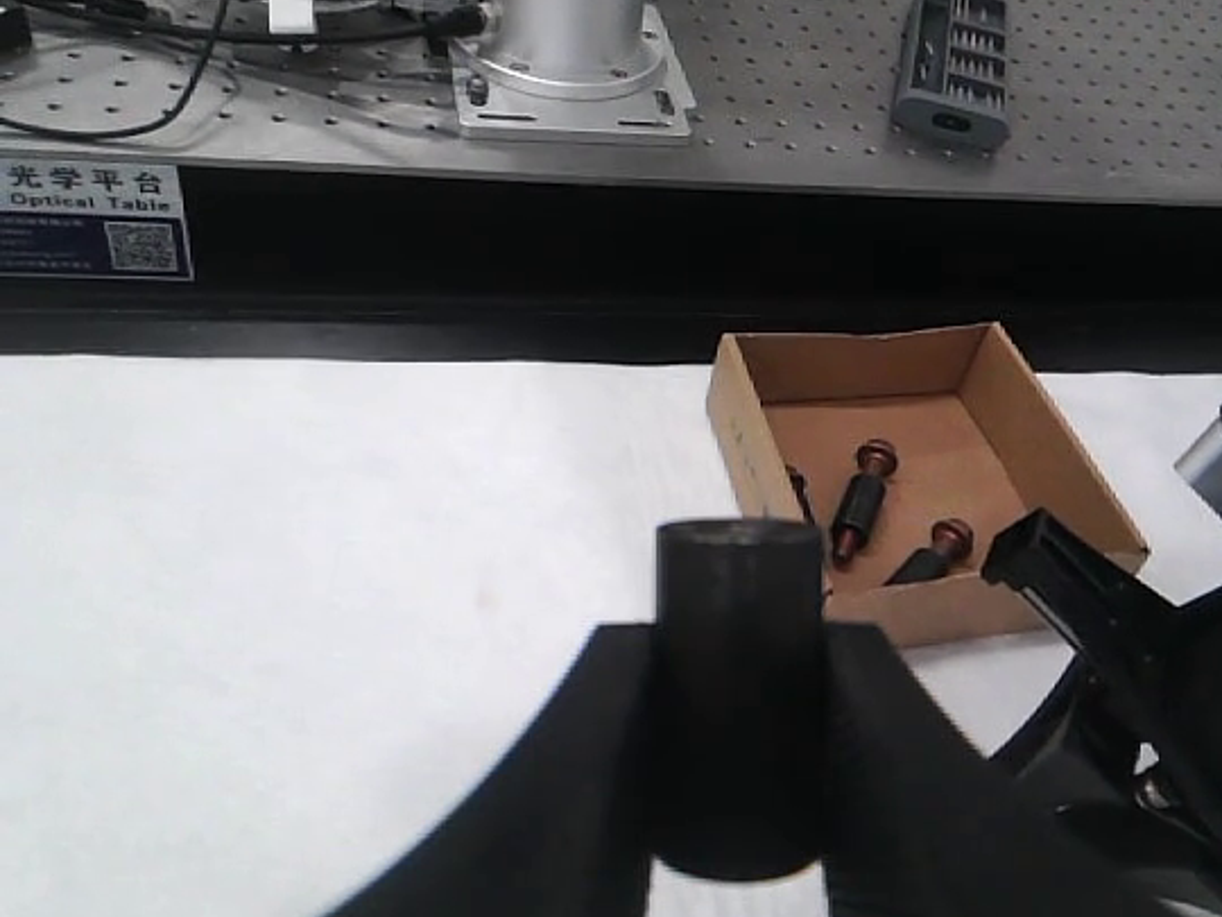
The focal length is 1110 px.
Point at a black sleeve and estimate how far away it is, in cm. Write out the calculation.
Pixel: (736, 589)
Edge pixels: (730, 882), (742, 519)
Span in pixels = √((742 − 730)² + (882 − 519)²) = 363 px
Actual span ≈ 3.5 cm
Depth = focal length × actual span / span in pixels = 1110 × 3.5 / 363 = 10.7 cm
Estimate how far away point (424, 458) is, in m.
0.49
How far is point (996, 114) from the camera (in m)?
0.67
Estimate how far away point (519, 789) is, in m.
0.08
